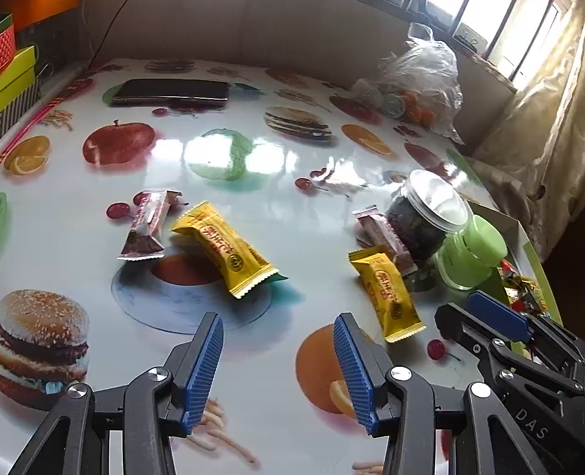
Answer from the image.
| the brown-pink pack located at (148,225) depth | 6.9 in |
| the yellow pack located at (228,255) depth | 7.1 in |
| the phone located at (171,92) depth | 12.6 in |
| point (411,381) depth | 2.8 in |
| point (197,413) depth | 2.8 in |
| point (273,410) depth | 5.7 in |
